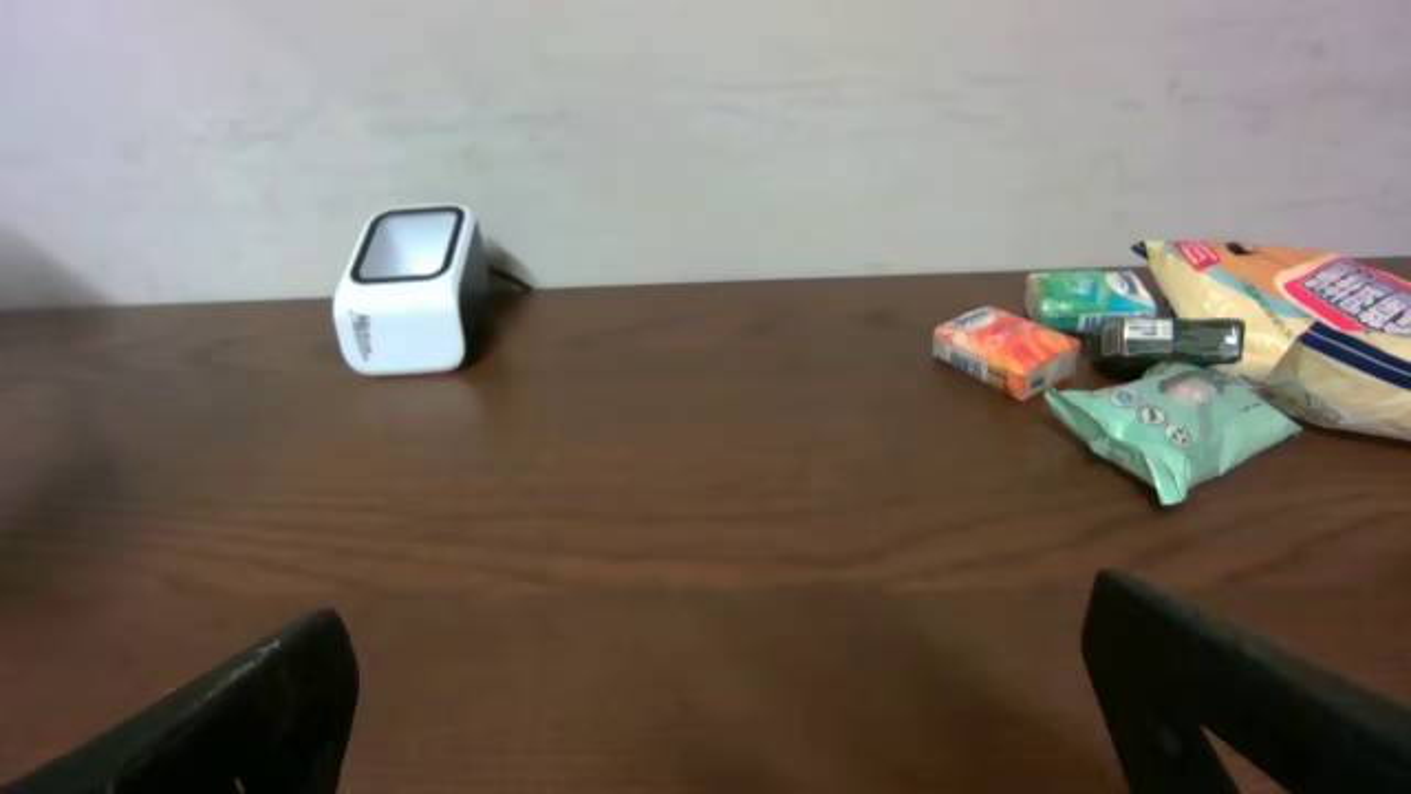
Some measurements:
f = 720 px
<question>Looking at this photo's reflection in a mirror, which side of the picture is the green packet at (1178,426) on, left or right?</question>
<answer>left</answer>
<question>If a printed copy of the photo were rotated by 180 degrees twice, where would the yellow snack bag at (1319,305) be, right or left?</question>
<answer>right</answer>
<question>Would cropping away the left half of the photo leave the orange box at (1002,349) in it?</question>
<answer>yes</answer>
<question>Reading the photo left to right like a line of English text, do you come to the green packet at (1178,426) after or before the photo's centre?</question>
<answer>after</answer>
